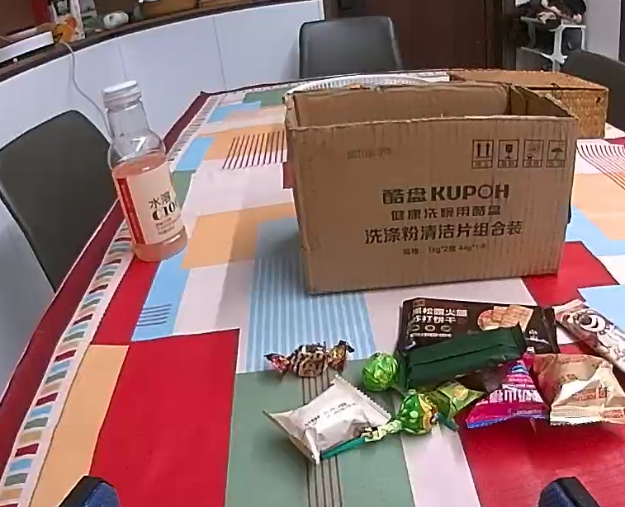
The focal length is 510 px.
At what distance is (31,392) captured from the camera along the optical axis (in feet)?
1.221

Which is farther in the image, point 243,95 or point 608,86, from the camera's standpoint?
point 243,95

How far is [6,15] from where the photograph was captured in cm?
173.7

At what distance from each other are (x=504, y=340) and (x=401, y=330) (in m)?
0.088

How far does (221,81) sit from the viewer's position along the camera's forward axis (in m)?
2.130

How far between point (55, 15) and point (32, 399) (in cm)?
185.9

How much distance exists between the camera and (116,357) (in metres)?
0.402

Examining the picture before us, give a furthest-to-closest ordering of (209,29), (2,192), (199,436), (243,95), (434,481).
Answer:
1. (209,29)
2. (243,95)
3. (2,192)
4. (199,436)
5. (434,481)

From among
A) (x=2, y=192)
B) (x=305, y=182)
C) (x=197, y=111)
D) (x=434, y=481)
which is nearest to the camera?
(x=434, y=481)

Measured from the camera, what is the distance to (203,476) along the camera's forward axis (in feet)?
0.949

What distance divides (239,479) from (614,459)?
9.35 inches

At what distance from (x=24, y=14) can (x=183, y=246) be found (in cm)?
211.6

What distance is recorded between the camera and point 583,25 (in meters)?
2.023

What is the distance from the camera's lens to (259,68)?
6.924 ft

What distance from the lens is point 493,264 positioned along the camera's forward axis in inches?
16.66

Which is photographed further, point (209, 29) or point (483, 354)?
point (209, 29)

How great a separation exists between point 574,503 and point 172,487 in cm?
26.1

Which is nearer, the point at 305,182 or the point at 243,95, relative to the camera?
the point at 305,182

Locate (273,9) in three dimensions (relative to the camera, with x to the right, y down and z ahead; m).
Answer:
(-0.168, -1.053, 1.992)

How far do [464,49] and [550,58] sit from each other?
56.4cm

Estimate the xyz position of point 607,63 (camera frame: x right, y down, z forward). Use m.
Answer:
(0.644, -0.454, 0.946)

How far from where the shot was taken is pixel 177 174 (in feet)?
2.537

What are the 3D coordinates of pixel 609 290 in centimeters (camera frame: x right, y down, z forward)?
(27.0, 2.5, 40.5)
